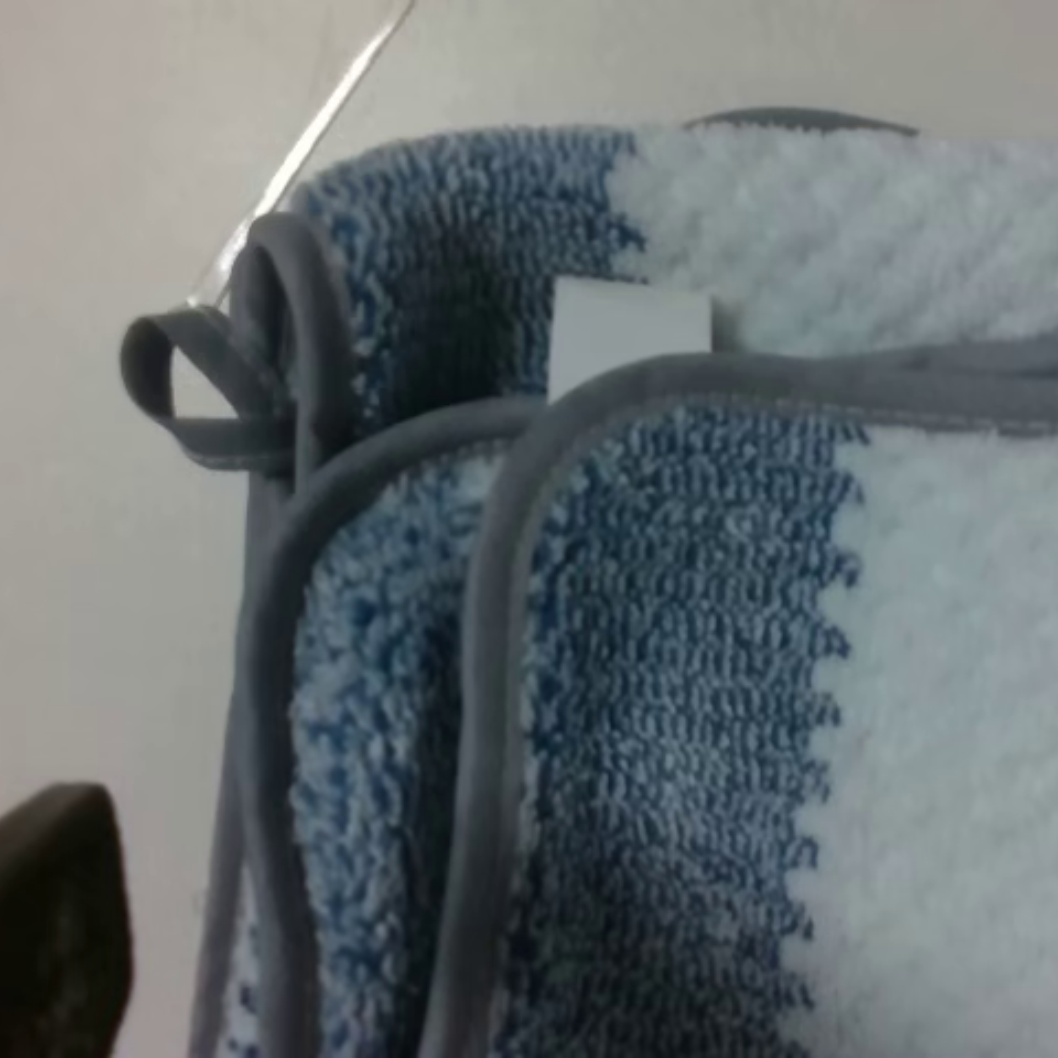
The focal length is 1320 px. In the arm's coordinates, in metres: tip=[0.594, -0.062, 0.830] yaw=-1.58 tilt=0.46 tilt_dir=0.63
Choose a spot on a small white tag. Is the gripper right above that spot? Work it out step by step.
Small white tag: pixel (607, 325)
Spot straight below the gripper: (733, 775)
Gap right in the picture: about -0.019 m
Gap up in the picture: about 0.058 m
Picture right, in the arm's axes = (cos(yaw), sin(yaw)) = (cos(-1.58), sin(-1.58)) = (-0.009, -1.000)
Picture up, in the arm's axes = (-sin(yaw), cos(yaw)) = (1.000, -0.009)
Move = gap right * picture right + gap up * picture up = -0.019 * (-0.009, -1.000) + 0.058 * (1.000, -0.009) = (0.058, 0.018) m
Target = tip + move = (0.594, -0.062) + (0.058, 0.018) = (0.652, -0.044) m
Distance to move = sqrt(0.058^2 + 0.018^2) = 0.061 m
Lined up (within 0.02 m)? 0.061 >= 0.02, so no
